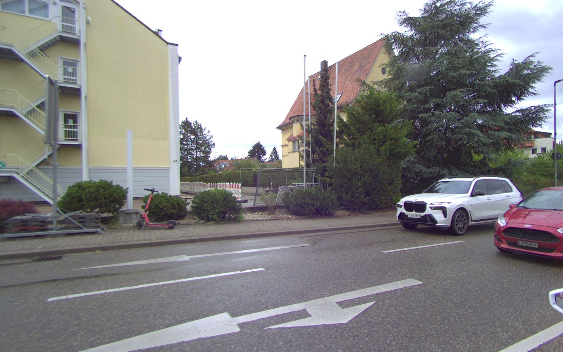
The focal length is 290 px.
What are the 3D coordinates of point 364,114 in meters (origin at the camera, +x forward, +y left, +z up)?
(13.93, -3.88, 2.93)

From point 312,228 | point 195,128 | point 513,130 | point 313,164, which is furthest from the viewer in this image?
point 195,128

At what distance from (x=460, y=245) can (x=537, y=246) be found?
58.2 inches

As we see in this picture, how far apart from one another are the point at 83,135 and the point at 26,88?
443cm

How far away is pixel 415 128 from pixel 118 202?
2180 cm

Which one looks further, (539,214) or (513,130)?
(513,130)

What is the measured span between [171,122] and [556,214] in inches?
833

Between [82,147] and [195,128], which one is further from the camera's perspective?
[195,128]

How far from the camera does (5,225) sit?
7.20 metres

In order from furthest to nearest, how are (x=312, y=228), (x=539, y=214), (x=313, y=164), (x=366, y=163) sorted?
1. (x=313, y=164)
2. (x=366, y=163)
3. (x=312, y=228)
4. (x=539, y=214)

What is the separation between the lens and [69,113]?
21400mm

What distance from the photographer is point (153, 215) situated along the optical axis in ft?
31.2

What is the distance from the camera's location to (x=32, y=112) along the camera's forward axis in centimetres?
1726

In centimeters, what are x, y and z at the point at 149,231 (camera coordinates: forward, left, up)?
(851, 395, -149)

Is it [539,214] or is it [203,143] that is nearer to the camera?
[539,214]

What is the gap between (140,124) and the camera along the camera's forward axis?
20.2m

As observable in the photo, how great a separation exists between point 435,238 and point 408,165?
13.0 meters

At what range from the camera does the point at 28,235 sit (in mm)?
7569

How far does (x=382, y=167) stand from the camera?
1310cm

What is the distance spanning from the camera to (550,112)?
21.5 m

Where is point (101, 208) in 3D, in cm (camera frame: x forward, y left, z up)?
(852, 538, -86)

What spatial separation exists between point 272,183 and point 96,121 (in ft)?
43.1

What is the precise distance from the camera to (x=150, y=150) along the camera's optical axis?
2054 centimetres
